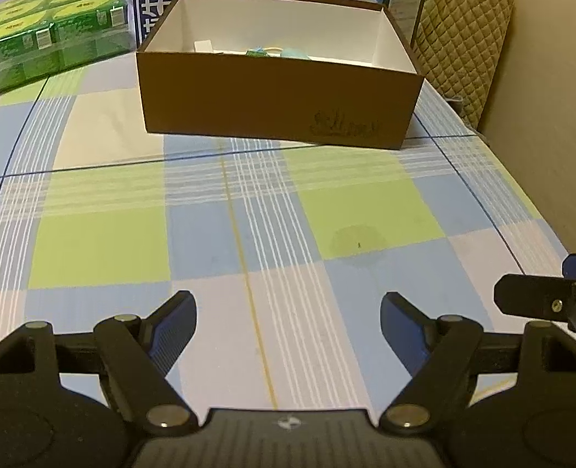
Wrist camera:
**How much distance separates the camera from the spot at pixel (150, 404)? Measure in cm. Answer in JSON.**
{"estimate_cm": 6.5}

**How much distance separates the camera from the spot at pixel (453, 260)? Measure in cm. Answer in JSON.**
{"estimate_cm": 41.3}

**How much distance separates the camera from the spot at pixel (338, 262)? Measure in cm. Answer in JSON.**
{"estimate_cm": 40.2}

**How much distance separates the camera from the spot at pixel (69, 65)? Measure in cm. Answer in JSON.**
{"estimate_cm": 58.0}

**How much distance separates the camera from the spot at pixel (120, 18)? Measure in cm. Answer in JSON.**
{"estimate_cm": 57.6}

**How much distance separates the camera from the spot at pixel (263, 332)? Measure in cm. Answer in JSON.**
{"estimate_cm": 34.6}

**From where this photo was taken, how far away is the spot at pixel (297, 253)? Measure in cm. Answer in JSON.**
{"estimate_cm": 40.6}

**How long would a straight line from the spot at pixel (150, 404) to the spot at pixel (69, 65) be? Measure in cm. Answer in JSON.**
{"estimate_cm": 69.5}

